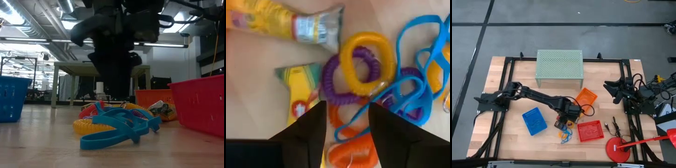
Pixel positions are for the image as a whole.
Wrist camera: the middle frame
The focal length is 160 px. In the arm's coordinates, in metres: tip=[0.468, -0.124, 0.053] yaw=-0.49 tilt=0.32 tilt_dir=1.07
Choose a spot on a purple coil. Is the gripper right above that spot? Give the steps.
Purple coil: pixel (340, 81)
Where the gripper would land: (341, 98)
Error right in the image ≈ -0.002 m
Error up in the image ≈ 0.017 m
Image right, in the arm's axes = (cos(yaw), sin(yaw)) = (cos(-0.49), sin(-0.49)) = (0.882, -0.471)
Image up, in the arm's axes = (-sin(yaw), cos(yaw)) = (0.471, 0.882)
Move = error right × image right + error up × image up = -0.002 × (0.882, -0.471) + 0.017 × (0.471, 0.882) = (0.006, 0.016) m
Target = tip + move = (0.468, -0.124) + (0.006, 0.016) = (0.474, -0.108) m
Distance to move = √(0.006² + 0.016²) = 0.017 m
Lined up (within 0.02 m)? 0.017 < 0.02, so yes
